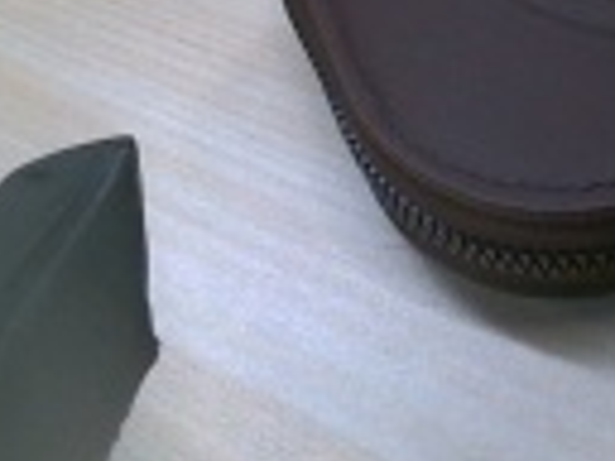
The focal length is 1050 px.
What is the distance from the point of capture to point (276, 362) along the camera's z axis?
16.2 centimetres

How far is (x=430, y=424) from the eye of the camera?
0.149 metres

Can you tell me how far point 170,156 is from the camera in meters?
0.186

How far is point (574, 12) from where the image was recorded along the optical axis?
0.140 metres

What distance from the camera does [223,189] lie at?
17.9 centimetres

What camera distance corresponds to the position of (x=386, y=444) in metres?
0.150

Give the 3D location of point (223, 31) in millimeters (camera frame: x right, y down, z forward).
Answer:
(-15, -37, 196)

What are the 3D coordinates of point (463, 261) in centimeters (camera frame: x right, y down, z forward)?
(2.2, 0.4, 14.6)

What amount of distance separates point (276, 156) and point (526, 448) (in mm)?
65

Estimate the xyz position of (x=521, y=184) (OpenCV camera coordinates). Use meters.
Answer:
(0.027, -0.006, 0.131)

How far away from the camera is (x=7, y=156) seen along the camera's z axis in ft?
0.648

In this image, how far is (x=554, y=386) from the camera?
5.74 inches

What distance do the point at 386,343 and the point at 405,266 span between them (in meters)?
0.013

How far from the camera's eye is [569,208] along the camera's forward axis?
12.7 cm
